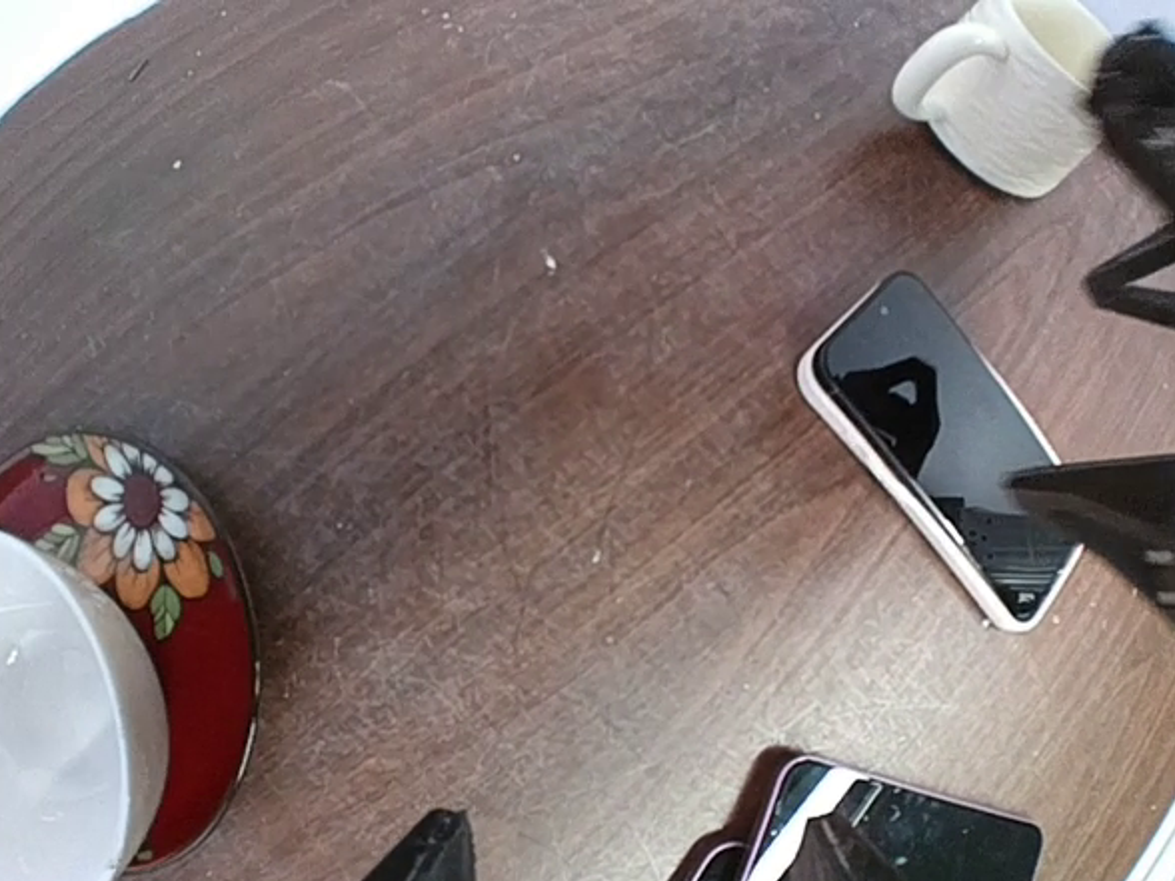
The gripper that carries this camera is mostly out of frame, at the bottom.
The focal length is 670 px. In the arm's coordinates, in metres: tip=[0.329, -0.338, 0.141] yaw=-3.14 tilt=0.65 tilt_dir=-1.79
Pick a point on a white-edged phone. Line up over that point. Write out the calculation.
White-edged phone: pixel (938, 444)
Where the gripper would land: (572, 733)
Offset right in the image: about 0.142 m
Offset up in the image: about 0.107 m
Image right, in the arm's axes = (cos(yaw), sin(yaw)) = (cos(-3.14), sin(-3.14)) = (-1.000, -0.002)
Image up, in the arm's axes = (-sin(yaw), cos(yaw)) = (0.002, -1.000)
Move = offset right * image right + offset up * image up = 0.142 * (-1.000, -0.002) + 0.107 * (0.002, -1.000) = (-0.142, -0.107) m
New position = tip + move = (0.329, -0.338) + (-0.142, -0.107) = (0.187, -0.445) m
Distance to move = sqrt((-0.142)^2 + (-0.107)^2) = 0.178 m
Lined up before the move (within 0.02 m)? 0.178 >= 0.02, so no
